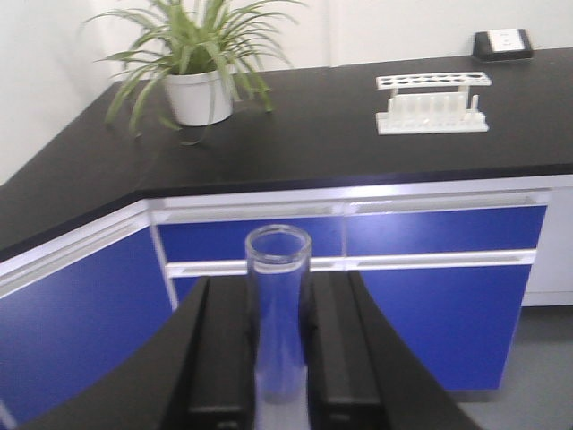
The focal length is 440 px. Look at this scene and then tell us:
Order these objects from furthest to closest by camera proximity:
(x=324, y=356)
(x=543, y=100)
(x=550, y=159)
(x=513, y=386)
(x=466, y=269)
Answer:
(x=513, y=386) > (x=543, y=100) > (x=466, y=269) > (x=550, y=159) > (x=324, y=356)

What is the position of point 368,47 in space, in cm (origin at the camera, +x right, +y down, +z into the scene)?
(28.3, -46.7, 138.8)

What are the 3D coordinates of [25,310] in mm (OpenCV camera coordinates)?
(-439, 200, 768)

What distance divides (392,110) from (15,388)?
2.999 feet

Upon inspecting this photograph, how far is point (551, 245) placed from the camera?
127.5 centimetres

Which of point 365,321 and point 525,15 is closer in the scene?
point 365,321

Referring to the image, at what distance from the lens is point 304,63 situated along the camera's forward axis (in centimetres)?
141.6

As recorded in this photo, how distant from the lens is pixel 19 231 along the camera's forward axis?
2.383 feet

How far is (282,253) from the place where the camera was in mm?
113

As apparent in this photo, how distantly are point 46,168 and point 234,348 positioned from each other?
954 millimetres

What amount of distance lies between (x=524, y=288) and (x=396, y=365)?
103.0cm

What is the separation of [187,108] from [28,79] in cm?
34.9

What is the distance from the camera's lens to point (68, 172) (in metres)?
0.90

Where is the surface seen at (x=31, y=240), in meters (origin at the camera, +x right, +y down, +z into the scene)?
(-0.400, 0.073, 0.717)

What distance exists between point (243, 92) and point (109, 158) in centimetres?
45.6

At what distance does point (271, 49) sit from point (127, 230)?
80.3cm

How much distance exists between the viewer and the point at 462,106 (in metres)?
0.92

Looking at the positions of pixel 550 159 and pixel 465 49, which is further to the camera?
pixel 465 49

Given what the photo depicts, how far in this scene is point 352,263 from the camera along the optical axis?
0.93 m

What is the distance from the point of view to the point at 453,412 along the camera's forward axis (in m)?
0.07

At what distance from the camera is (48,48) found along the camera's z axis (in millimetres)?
1072

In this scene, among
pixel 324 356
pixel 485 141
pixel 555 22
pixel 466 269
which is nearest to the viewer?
pixel 324 356

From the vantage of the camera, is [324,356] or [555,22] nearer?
[324,356]
